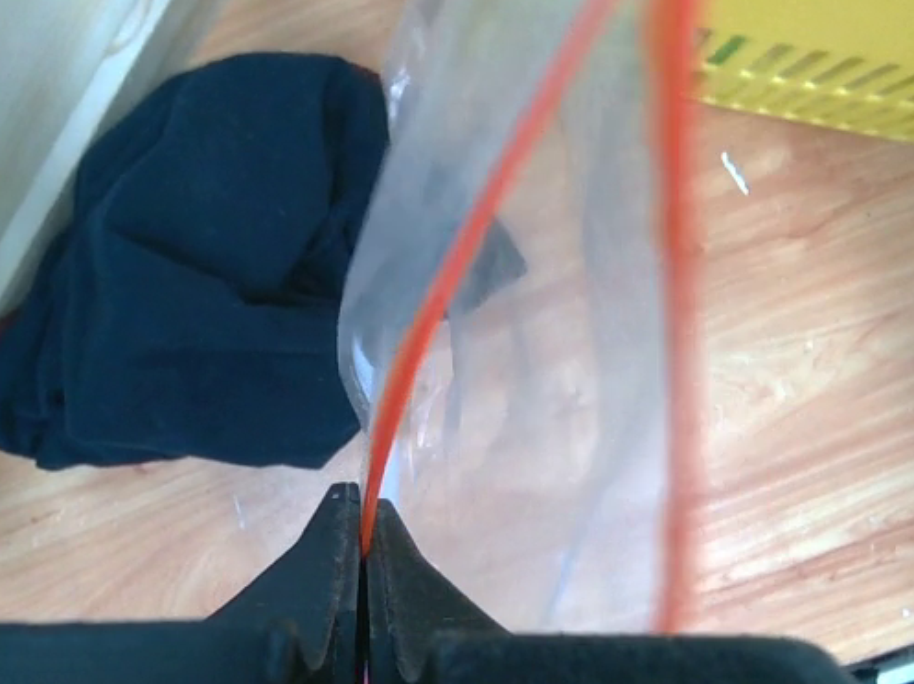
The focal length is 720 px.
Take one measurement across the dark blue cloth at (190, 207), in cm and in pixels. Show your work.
Physical span ≈ 18.7 cm
Opposite edges: (163, 458), (206, 67)
Span in pixels = sqrt((206 - 163)^2 + (458 - 67)^2) = 393 px
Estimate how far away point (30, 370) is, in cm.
38.6
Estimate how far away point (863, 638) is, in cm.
42.0
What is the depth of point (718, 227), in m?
0.405
